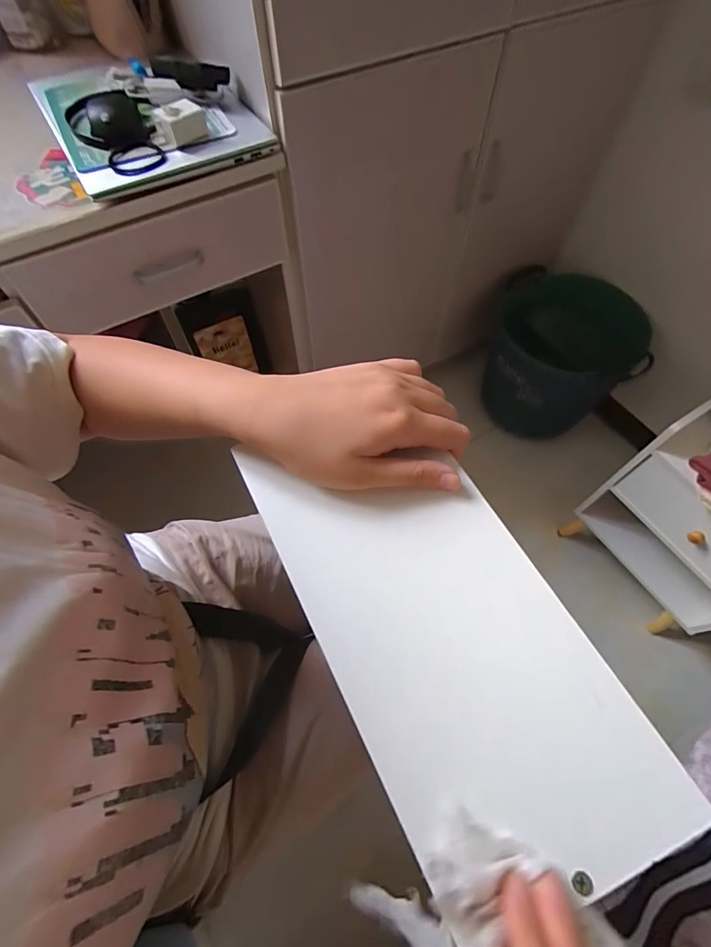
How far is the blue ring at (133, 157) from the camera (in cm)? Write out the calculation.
Edges: (109, 168), (163, 151)
Real size ≈ 7.1 cm
Apparent size = √((163 - 109)² + (168 - 151)²) = 57 px
Focal length ≈ 420 px
Depth = focal length × real size / apparent size = 420 × 7.1 / 57 = 52.3 cm
